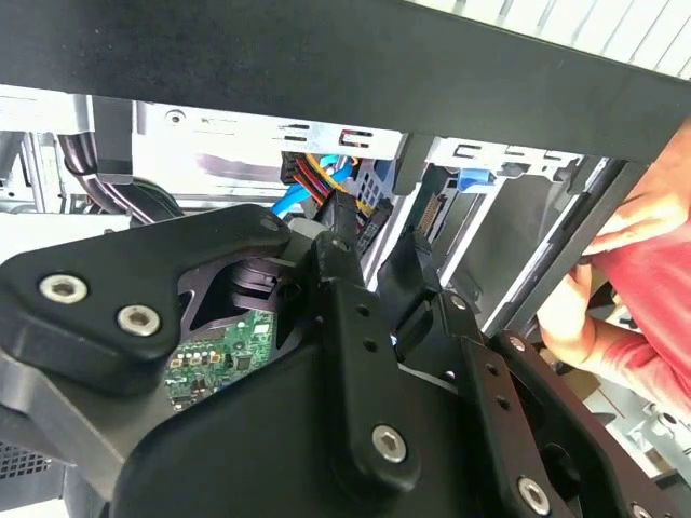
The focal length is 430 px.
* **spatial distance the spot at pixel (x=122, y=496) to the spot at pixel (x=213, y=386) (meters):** 0.45
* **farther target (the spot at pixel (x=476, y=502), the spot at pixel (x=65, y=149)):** spot at pixel (x=65, y=149)
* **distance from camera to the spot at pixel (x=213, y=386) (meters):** 0.47
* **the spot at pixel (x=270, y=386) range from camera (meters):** 0.07
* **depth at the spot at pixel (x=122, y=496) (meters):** 0.05
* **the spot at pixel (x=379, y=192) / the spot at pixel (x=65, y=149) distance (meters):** 0.14
